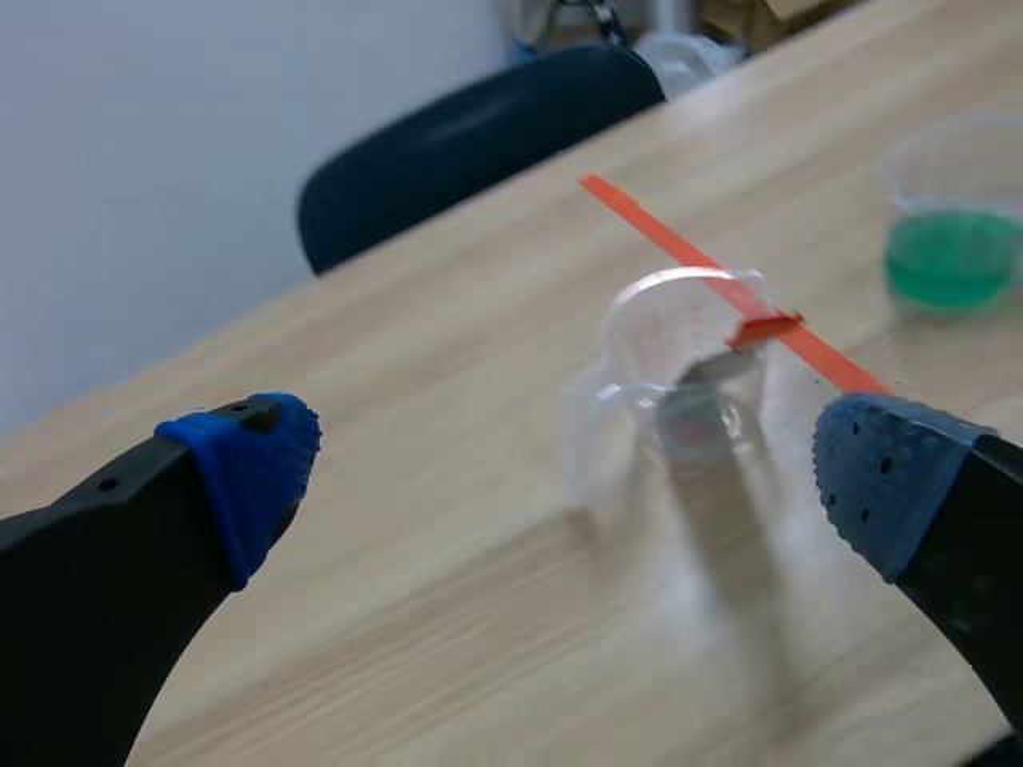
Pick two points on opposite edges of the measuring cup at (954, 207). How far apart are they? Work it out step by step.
Physical span ≈ 12.1 cm
Edges: (954, 120), (954, 309)
Apparent span = 309 − 120 = 189 px
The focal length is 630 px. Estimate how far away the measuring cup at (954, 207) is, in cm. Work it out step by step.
Distance = focal length × physical span / apparent span = 630 × 12.1 / 189 = 40.3 cm
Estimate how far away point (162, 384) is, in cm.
60.2
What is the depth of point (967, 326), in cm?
38.8
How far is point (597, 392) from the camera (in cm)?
34.7
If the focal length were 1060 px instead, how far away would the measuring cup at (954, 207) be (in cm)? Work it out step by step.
Distance = focal length × physical span / apparent span = 1060 × 12.1 / 189 = 67.9 cm
